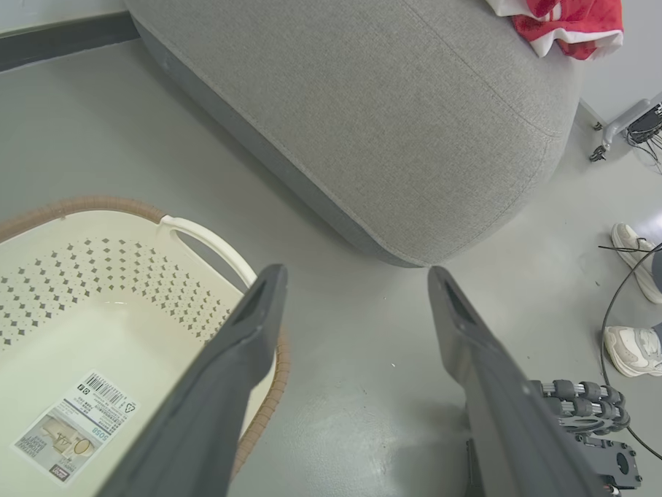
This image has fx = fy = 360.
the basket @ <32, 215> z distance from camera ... 25 centimeters
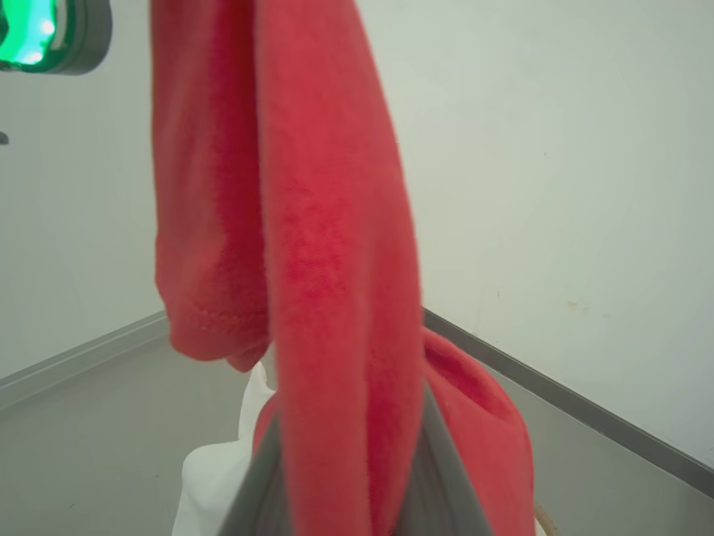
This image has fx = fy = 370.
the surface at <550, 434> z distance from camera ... 59 centimeters
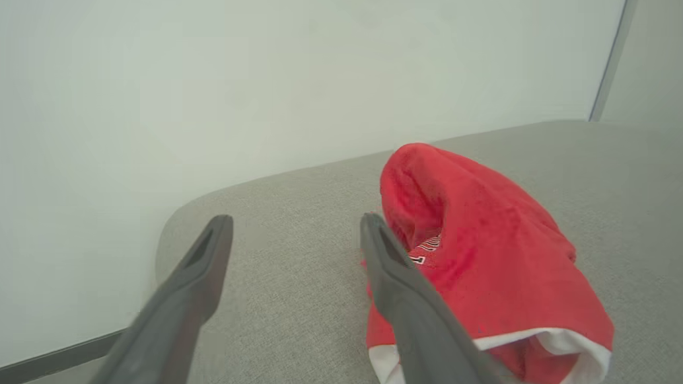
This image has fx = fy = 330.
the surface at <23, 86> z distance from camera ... 38 centimeters
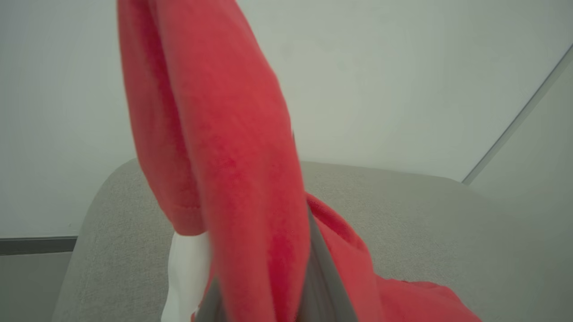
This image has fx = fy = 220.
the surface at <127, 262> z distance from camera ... 18 centimeters
